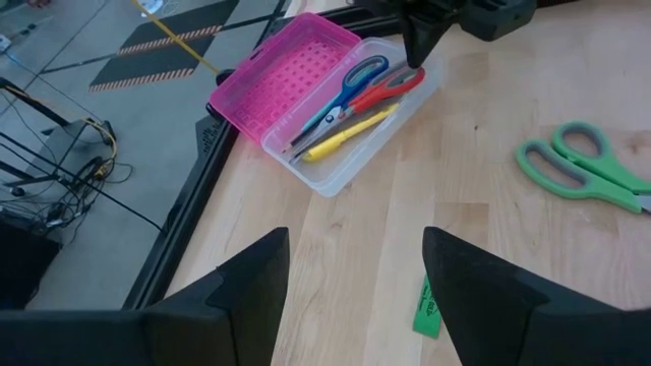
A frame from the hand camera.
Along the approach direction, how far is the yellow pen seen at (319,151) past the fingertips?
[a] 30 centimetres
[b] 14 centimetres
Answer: [a]
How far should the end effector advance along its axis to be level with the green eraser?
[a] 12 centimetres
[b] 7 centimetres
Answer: [a]
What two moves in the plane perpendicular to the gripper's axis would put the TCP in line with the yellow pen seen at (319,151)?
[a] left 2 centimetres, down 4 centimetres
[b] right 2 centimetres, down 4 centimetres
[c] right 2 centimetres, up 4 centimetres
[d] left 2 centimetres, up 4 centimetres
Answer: [a]
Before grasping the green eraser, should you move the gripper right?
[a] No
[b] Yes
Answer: [b]
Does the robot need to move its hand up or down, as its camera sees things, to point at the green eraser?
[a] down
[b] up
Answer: [a]
